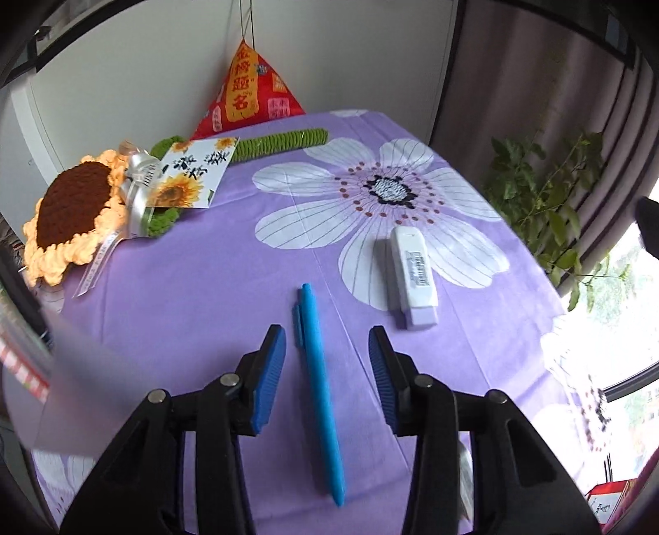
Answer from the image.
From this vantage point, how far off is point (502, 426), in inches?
2.0 in
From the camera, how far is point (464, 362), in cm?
14.4 cm
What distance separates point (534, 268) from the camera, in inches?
7.4 in
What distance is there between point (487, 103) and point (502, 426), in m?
0.783 m
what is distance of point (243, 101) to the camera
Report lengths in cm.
33.0 cm
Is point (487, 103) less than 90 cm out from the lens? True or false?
true
